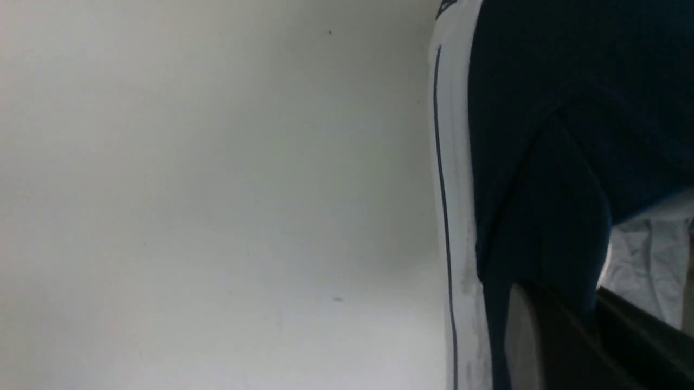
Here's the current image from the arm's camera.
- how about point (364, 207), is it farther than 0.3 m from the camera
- No.
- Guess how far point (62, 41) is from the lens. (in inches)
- About 10 in from the camera.
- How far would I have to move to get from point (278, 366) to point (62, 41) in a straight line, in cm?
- About 19 cm apart.
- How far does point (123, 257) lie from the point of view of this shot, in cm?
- About 25 cm from the camera.
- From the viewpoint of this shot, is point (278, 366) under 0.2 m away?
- No.
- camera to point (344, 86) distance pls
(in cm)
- Close to 24 cm.
